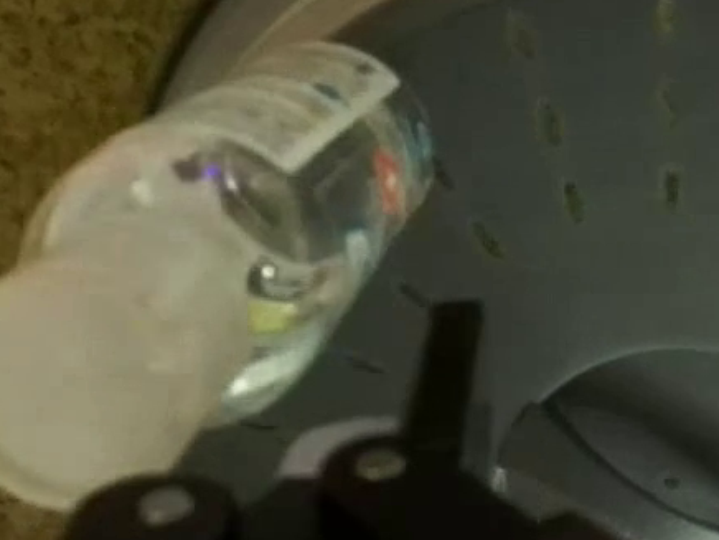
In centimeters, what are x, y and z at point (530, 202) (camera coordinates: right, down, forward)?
(2.9, -1.1, 20.3)

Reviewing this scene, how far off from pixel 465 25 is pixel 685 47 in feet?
0.117

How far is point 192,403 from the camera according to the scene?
0.414ft

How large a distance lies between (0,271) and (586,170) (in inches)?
6.91

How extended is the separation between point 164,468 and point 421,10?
9.8 centimetres

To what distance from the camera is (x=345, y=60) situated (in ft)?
0.629

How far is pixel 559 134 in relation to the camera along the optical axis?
0.651 ft

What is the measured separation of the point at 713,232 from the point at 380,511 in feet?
0.359

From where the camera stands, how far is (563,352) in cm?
21.3

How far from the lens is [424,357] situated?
14.0 cm

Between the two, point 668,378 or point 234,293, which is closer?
point 234,293

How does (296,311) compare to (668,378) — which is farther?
(668,378)

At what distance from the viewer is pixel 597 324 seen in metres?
0.210

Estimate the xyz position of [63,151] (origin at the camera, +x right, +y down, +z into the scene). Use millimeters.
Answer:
(-68, -29, 307)

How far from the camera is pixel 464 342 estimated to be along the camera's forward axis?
143mm

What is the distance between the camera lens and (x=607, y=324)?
0.209 metres

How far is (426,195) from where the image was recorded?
0.667ft

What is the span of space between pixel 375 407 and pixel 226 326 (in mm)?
95

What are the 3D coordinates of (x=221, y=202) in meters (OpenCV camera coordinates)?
(-0.015, -0.008, 0.142)

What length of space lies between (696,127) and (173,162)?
91mm
